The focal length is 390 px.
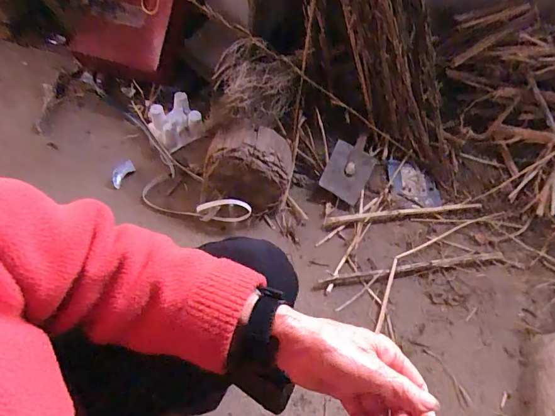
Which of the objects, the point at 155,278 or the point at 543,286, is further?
the point at 543,286

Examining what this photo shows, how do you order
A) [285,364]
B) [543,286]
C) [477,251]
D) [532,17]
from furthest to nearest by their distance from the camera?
[532,17] > [477,251] > [543,286] > [285,364]

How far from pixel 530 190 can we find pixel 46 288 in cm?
100.9

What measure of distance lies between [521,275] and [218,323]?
781 mm

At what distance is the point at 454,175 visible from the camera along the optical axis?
987 millimetres

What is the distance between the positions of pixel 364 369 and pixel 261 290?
10.8 centimetres

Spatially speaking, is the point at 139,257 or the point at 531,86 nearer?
the point at 139,257

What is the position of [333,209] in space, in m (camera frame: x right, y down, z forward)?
(0.133, 0.004, 0.913)

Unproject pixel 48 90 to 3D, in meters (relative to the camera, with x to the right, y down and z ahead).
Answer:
(-0.639, -0.327, 1.079)

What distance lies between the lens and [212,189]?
884mm

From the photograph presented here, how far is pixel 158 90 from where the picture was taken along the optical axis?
103.3 cm

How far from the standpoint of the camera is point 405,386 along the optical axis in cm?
29.9

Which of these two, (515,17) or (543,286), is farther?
(515,17)

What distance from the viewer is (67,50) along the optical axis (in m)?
1.117

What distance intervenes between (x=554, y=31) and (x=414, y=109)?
373 millimetres

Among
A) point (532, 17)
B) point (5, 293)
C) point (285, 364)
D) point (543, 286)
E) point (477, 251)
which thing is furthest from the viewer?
point (532, 17)

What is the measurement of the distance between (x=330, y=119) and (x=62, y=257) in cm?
83.6

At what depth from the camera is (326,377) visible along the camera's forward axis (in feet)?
1.008

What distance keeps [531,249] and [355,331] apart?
0.778 metres

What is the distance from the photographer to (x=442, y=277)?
842mm

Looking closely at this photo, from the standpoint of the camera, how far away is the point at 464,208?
0.944m

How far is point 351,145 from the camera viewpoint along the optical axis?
972 mm

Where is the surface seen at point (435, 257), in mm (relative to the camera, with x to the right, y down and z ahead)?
(353, 111, 867)
